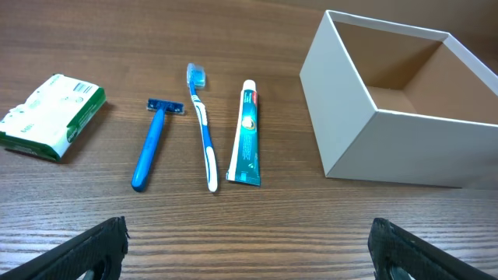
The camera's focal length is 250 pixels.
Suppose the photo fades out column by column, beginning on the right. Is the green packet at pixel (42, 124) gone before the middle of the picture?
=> no
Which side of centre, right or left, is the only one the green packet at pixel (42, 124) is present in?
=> left
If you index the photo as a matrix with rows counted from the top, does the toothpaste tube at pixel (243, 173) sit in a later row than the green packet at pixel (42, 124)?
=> yes
